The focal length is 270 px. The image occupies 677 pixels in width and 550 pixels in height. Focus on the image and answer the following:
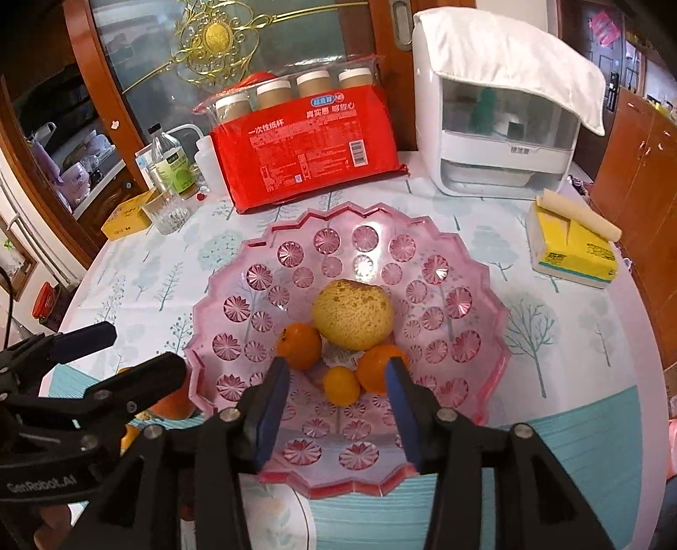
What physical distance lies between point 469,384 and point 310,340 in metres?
0.139

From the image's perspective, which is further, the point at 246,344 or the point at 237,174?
the point at 237,174

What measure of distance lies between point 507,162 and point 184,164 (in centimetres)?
61.1

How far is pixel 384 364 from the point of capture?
204mm

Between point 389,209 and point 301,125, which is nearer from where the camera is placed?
point 389,209

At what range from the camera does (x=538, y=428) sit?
0.171 m

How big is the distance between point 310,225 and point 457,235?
0.517 ft

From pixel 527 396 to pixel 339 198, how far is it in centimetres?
37.9

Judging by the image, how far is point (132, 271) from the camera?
411 millimetres

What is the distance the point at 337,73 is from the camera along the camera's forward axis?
0.341 metres

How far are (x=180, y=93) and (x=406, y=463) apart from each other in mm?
743

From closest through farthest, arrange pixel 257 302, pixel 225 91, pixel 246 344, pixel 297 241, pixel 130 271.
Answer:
pixel 246 344 < pixel 257 302 < pixel 297 241 < pixel 225 91 < pixel 130 271

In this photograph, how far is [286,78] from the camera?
0.335 meters

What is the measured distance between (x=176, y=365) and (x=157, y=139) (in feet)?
1.836

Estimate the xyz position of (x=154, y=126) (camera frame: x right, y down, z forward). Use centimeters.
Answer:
(-38.3, -32.3, 40.2)

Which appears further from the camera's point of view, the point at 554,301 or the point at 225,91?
the point at 225,91

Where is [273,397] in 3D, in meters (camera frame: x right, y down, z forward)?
(-0.025, 0.046, 0.091)

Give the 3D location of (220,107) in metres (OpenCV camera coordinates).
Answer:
(-0.182, -0.267, 0.331)

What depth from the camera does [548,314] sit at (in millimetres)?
241

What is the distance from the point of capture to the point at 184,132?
44.4 cm

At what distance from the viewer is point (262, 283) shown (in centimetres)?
28.1

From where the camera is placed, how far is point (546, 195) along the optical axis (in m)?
0.243

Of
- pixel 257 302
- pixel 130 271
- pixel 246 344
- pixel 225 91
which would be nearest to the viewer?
pixel 246 344
